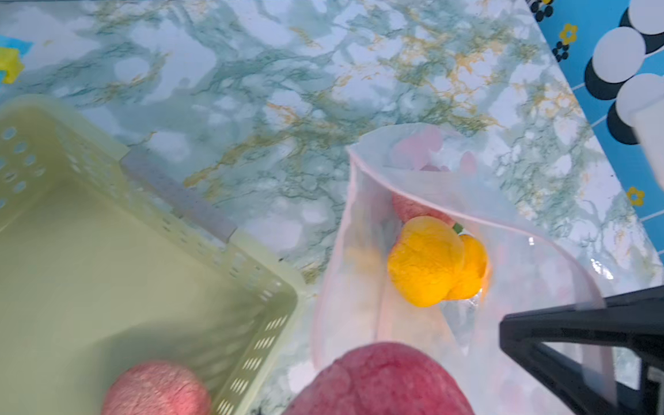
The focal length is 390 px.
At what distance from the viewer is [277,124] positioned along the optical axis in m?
0.404

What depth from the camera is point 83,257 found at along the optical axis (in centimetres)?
31.0

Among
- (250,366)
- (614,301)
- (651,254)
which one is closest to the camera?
(614,301)

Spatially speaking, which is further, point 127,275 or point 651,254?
point 651,254

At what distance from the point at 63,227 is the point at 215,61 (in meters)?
0.197

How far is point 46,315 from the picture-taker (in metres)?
0.290

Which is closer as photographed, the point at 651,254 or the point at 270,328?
the point at 270,328

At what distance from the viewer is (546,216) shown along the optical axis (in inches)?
19.23

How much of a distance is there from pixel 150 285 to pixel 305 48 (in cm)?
28.5

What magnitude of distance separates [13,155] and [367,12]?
0.397 meters

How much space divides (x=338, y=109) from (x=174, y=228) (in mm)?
216

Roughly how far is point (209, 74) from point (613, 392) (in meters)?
0.395

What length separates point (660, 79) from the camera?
55.2cm

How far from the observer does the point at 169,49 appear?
0.393 m

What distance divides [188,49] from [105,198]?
161 millimetres

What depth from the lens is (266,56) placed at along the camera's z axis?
42.7cm

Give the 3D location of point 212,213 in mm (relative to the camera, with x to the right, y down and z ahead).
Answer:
(-80, 4, 272)

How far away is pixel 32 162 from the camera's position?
11.22 inches

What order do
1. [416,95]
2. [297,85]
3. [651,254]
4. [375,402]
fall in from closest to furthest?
[375,402]
[297,85]
[416,95]
[651,254]

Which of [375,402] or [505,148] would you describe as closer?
[375,402]

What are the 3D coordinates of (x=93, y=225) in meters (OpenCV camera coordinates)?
(-0.183, 0.014, 0.319)

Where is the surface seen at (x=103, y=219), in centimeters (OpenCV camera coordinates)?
(-17.8, 0.9, 32.3)

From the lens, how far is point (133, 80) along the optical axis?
1.218 feet
